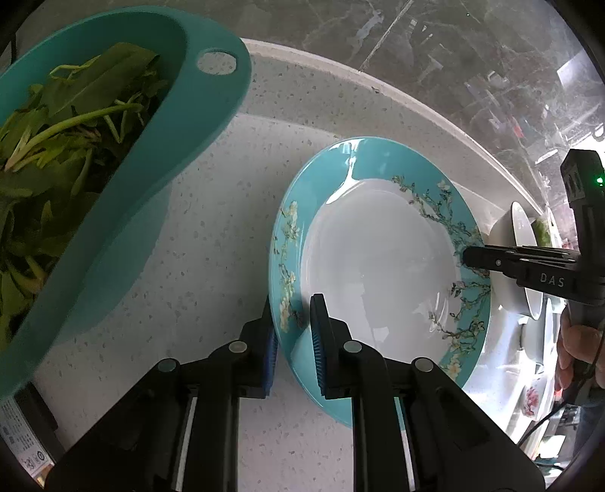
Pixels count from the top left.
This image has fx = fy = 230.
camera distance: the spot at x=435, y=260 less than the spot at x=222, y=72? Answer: no
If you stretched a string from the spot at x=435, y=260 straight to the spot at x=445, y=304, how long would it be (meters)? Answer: 0.04 m
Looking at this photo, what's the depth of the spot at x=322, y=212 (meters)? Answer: 0.14 m
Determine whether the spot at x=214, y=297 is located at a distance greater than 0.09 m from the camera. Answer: yes
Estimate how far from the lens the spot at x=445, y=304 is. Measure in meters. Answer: 0.15 m
